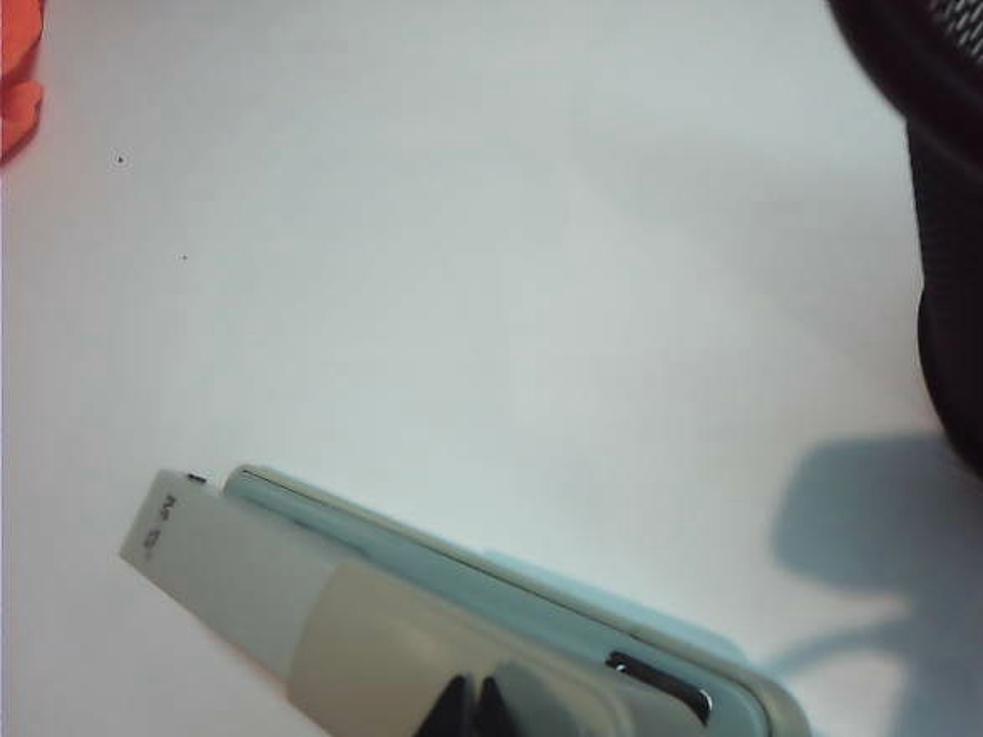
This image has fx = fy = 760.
Input: Tell me the sideways offset of the stapler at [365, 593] relative to the end effector.
(A) left 2.1cm
(B) right 2.1cm
Output: A
Input: The orange cloth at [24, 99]: still ahead of the fingertips after they advance 86cm in the direction they face?
(A) Yes
(B) No
Output: B
Input: left or right of the jaws: the orange cloth
(A) right
(B) left
Output: B
